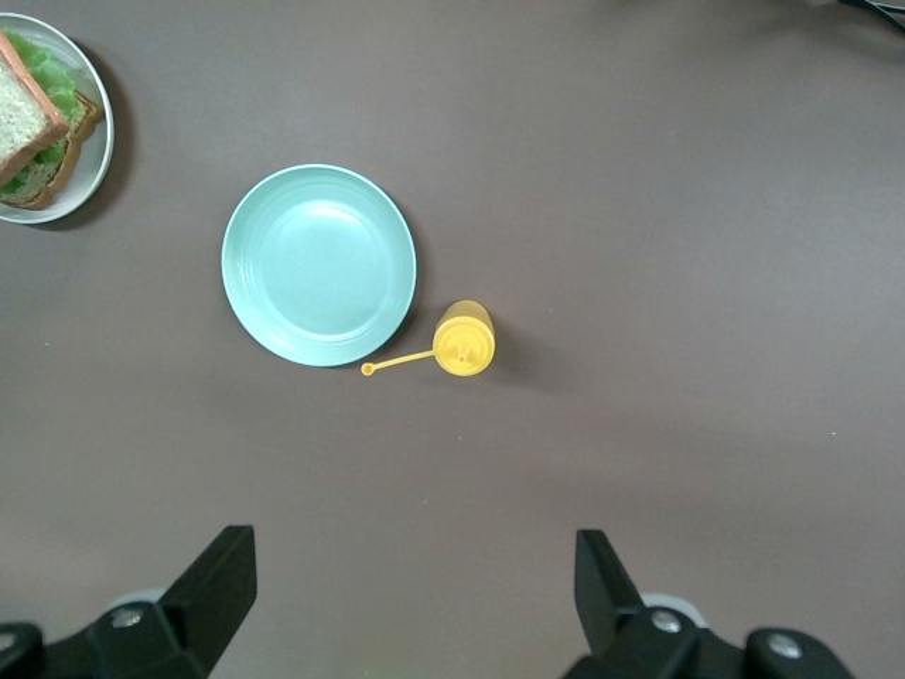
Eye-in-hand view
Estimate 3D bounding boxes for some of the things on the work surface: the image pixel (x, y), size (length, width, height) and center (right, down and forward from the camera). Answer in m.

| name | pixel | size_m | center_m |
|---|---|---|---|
| yellow plastic bottle | [464, 335] | [0.098, 0.049, 0.142] | [-0.011, -0.009, 0.493] |
| turquoise plate | [318, 263] | [0.195, 0.191, 0.022] | [-0.133, -0.072, 0.555] |

